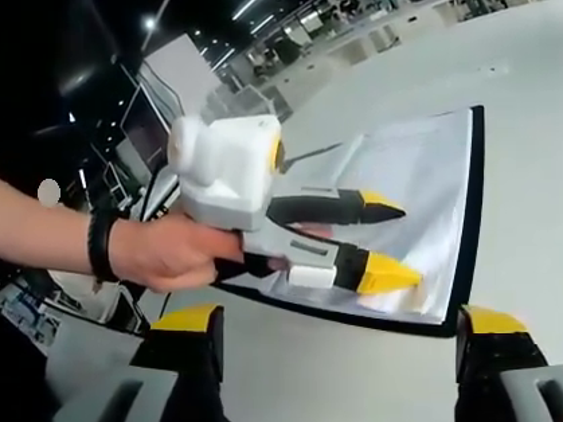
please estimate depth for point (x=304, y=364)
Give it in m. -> 0.216
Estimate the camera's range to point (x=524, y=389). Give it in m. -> 0.034
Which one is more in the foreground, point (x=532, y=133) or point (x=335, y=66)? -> point (x=532, y=133)
